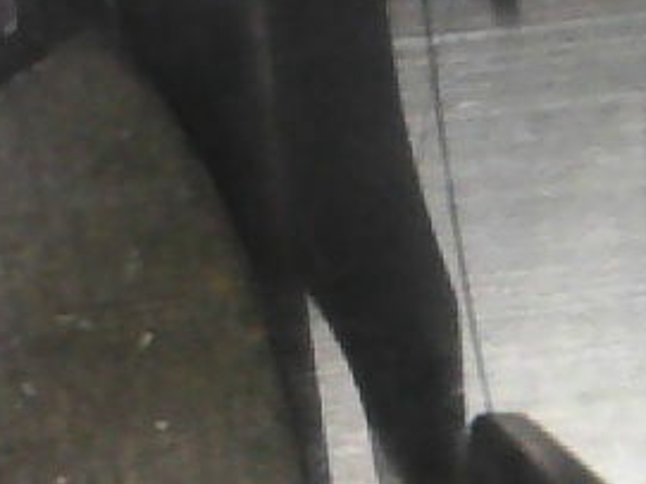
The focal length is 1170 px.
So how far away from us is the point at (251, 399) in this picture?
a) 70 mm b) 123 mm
b)
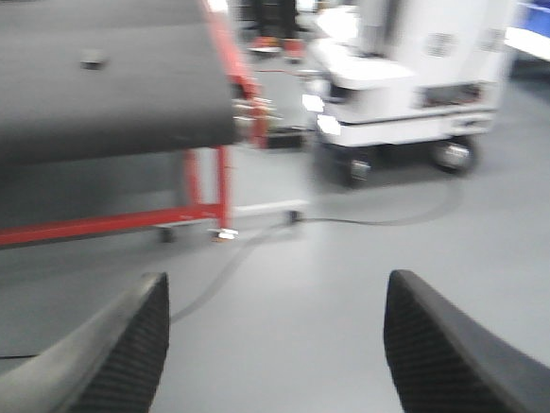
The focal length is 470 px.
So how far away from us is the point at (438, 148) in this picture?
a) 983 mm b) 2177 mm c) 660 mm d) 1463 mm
b)
